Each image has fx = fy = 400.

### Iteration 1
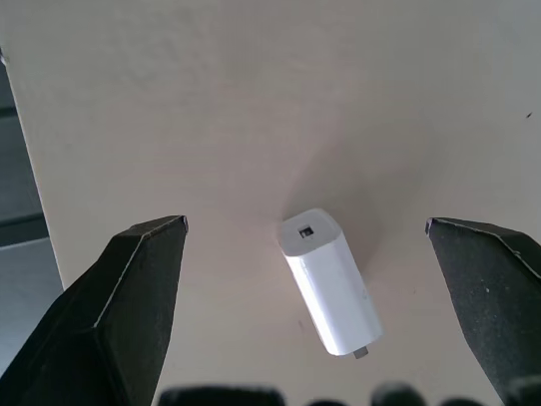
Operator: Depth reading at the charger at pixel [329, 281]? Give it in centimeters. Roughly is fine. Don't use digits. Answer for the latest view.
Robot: Fifteen centimetres.
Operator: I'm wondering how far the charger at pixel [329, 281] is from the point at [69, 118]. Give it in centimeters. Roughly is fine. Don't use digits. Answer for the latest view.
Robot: Twelve centimetres.

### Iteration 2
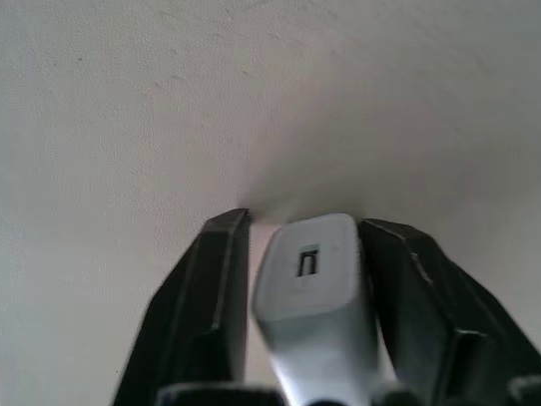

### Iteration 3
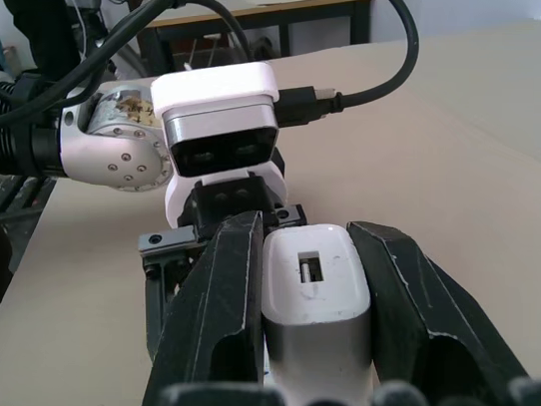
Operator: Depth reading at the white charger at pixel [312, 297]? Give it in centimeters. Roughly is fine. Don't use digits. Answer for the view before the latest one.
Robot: Eight centimetres.

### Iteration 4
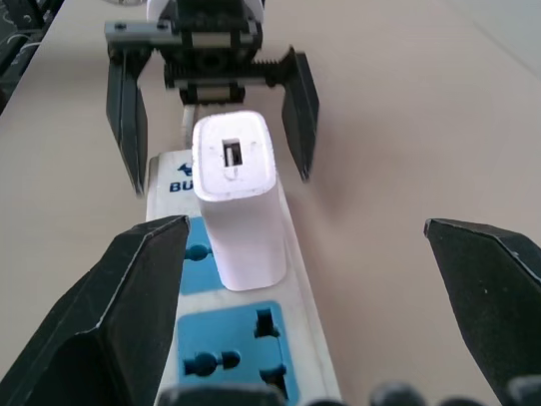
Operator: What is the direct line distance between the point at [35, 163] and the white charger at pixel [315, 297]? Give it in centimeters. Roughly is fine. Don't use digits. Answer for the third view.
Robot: Twenty-three centimetres.
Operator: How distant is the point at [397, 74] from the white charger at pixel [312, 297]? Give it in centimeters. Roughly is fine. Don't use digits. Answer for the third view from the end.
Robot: Five centimetres.
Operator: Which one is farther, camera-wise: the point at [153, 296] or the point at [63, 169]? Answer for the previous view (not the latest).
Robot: The point at [63, 169].
